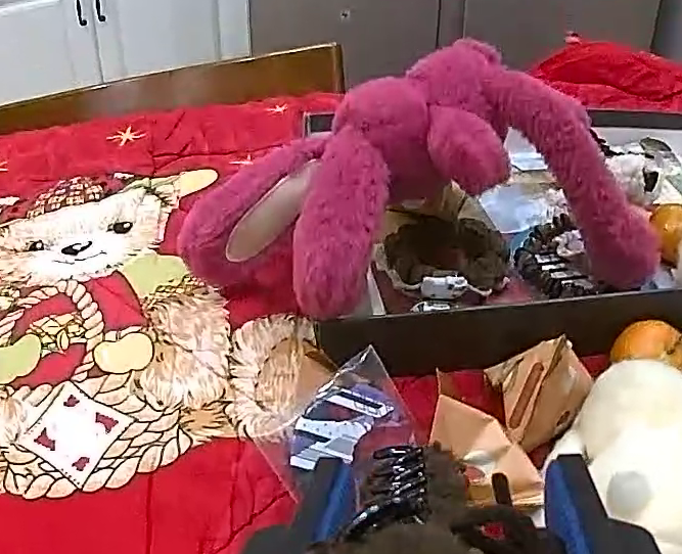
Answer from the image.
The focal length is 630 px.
| pixel (665, 272) → pixel (592, 430) length (inches) | 6.3 |
| pixel (163, 94) z distance from camera (inches) | 25.5 |
| depth to pixel (368, 226) (inches) | 9.9 |
